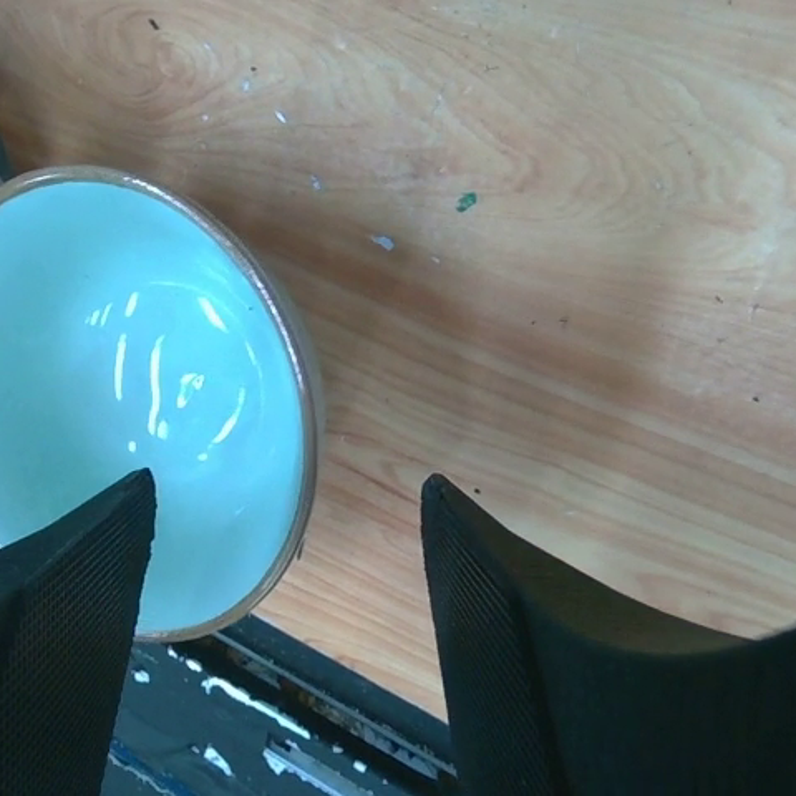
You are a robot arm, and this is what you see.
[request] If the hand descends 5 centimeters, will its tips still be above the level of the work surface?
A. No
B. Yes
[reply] B
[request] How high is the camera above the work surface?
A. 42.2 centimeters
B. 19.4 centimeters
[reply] B
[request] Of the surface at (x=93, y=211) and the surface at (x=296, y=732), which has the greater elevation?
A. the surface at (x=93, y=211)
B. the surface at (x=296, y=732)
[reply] A
